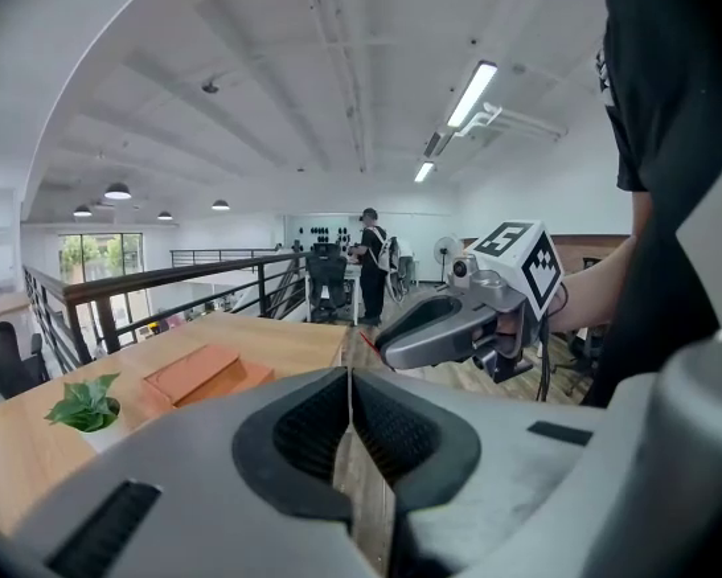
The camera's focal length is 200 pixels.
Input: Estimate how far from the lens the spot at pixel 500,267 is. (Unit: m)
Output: 0.163 m.
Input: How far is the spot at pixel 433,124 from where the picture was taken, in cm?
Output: 285.9 cm.
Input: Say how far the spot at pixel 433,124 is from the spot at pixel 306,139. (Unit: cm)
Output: 262.1 cm.
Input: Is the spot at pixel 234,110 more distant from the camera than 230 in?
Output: No.
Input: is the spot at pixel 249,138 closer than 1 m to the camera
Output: No.
